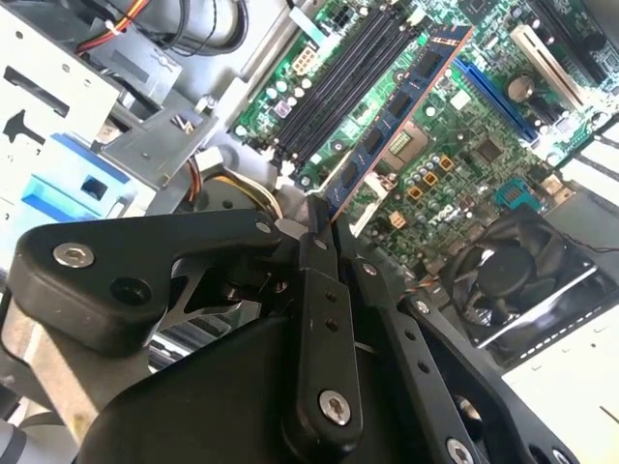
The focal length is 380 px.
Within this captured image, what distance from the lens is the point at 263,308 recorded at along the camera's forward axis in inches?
4.28

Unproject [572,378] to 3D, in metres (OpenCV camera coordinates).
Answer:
(0.175, 0.098, 0.252)

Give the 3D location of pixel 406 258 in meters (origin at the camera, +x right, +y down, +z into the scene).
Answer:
(0.100, 0.028, 0.392)

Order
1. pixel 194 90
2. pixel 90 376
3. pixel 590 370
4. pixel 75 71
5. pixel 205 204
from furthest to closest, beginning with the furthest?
pixel 205 204
pixel 194 90
pixel 590 370
pixel 75 71
pixel 90 376

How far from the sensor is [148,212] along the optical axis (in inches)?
10.15

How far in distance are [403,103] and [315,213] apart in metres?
0.051

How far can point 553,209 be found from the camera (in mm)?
319

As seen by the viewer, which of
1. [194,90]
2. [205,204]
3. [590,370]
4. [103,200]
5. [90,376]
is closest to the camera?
[90,376]

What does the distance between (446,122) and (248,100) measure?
0.170 m

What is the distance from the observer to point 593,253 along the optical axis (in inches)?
10.28

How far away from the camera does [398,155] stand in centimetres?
33.6

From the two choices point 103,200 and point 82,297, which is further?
point 103,200

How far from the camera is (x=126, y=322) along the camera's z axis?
64 mm

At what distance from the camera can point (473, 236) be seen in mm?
377

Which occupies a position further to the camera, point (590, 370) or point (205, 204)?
point (205, 204)

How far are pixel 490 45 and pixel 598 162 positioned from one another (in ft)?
0.435

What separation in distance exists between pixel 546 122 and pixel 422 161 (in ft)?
0.348

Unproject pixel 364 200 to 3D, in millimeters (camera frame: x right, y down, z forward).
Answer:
(52, -29, 360)

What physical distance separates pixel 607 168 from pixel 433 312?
0.933ft

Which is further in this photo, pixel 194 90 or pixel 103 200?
pixel 194 90

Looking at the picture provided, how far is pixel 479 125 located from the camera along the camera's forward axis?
12.83 inches

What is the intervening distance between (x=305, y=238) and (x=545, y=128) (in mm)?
299

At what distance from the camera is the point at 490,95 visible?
12.08 inches
